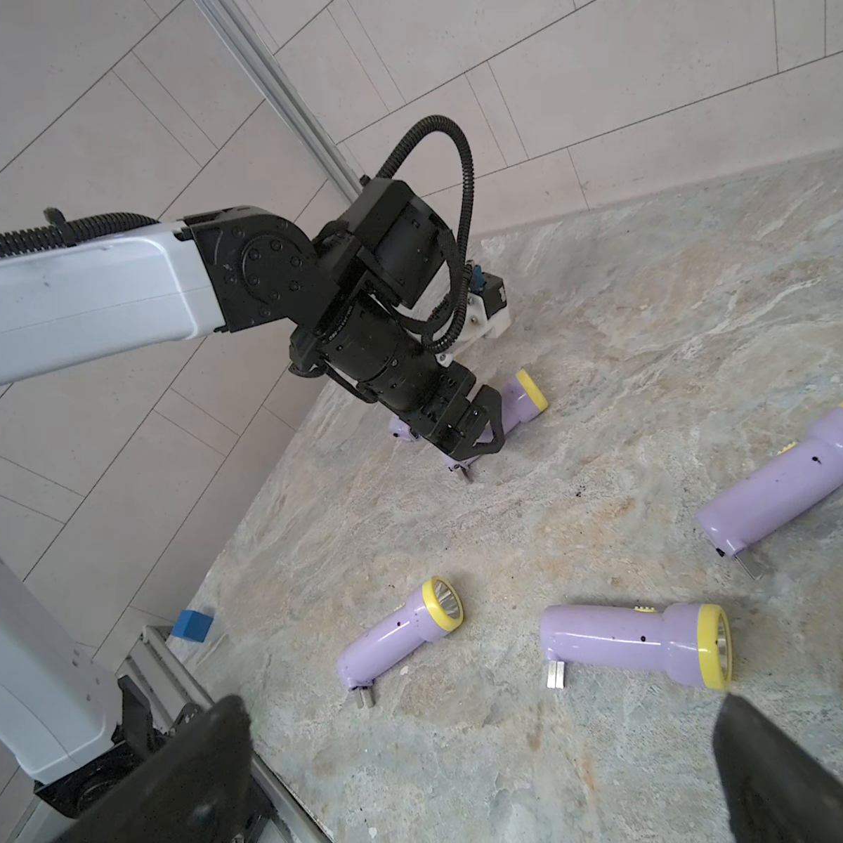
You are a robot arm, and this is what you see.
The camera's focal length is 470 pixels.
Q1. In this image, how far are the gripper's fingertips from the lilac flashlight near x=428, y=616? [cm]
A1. Looks like 32.0 cm.

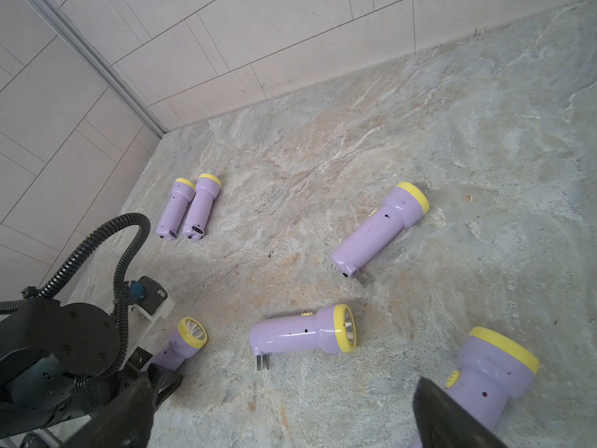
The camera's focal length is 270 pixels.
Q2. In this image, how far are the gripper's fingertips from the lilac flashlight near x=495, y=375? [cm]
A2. Looks like 19.8 cm.

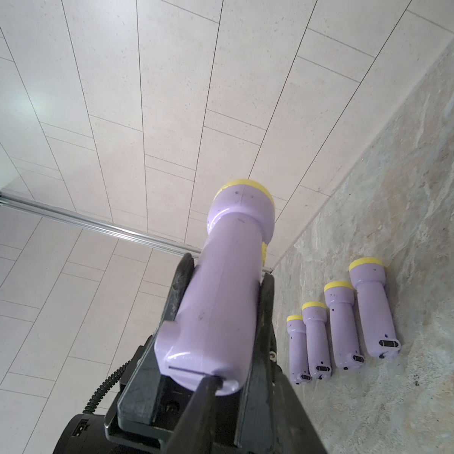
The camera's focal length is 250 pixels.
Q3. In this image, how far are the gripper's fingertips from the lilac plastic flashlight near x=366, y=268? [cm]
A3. Looks like 32.7 cm.

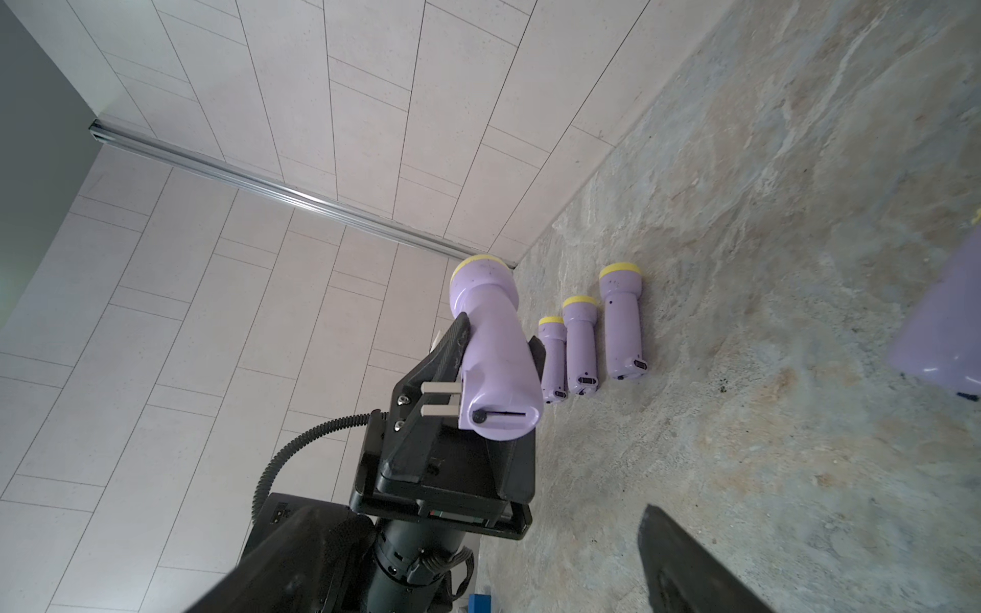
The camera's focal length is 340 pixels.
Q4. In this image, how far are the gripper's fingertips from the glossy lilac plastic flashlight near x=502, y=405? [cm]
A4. Looks like 6.1 cm.

